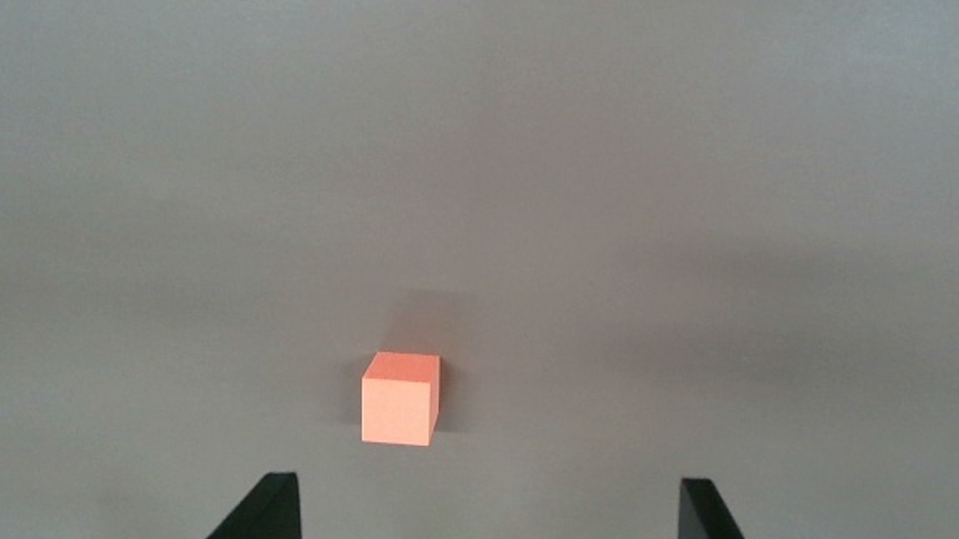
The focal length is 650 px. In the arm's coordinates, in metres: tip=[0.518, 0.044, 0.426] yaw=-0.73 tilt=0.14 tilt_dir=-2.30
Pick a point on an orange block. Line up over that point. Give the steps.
Orange block: pixel (402, 384)
Spot straight below the gripper: (520, 202)
Gap right in the image ≈ -0.105 m
Gap up in the image ≈ -0.151 m
Image right, in the arm's axes = (cos(yaw), sin(yaw)) = (cos(-0.73), sin(-0.73)) = (0.745, -0.667)
Image up, in the arm's axes = (-sin(yaw), cos(yaw)) = (0.667, 0.745)
Move = gap right × image right + gap up × image up = -0.105 × (0.745, -0.667) + (-0.151) × (0.667, 0.745) = (-0.179, -0.042) m
Target = tip + move = (0.518, 0.044) + (-0.179, -0.042) = (0.339, 0.002) m
Length of the move = √((-0.179)² + (-0.042)²) = 0.184 m
Lined up to begin with (within 0.02 m)? 0.184 ≥ 0.02, so no
